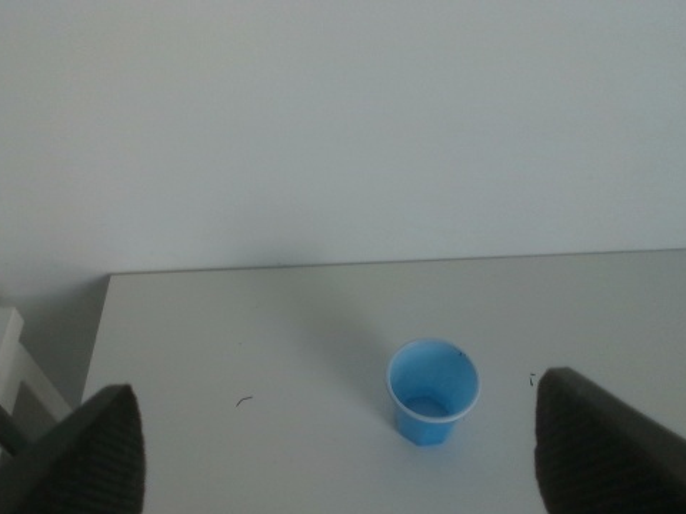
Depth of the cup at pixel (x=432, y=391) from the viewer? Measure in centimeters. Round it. 55
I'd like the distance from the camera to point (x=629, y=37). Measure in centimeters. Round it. 47
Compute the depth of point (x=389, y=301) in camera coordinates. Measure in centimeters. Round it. 64
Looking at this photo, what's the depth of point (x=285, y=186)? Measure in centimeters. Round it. 57
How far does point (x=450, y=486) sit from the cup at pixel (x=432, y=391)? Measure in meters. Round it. 0.08
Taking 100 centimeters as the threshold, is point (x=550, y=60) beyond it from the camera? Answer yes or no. No
